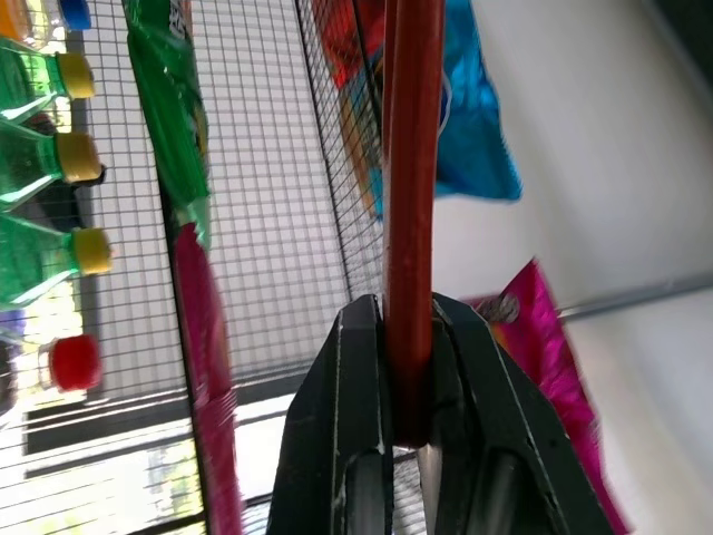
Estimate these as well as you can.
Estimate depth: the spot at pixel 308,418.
2.5 in

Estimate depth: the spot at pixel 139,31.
7.1 in

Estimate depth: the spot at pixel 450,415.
2.5 in

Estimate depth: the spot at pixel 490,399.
2.5 in

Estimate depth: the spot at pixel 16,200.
10.6 in

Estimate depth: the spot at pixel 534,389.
2.6 in

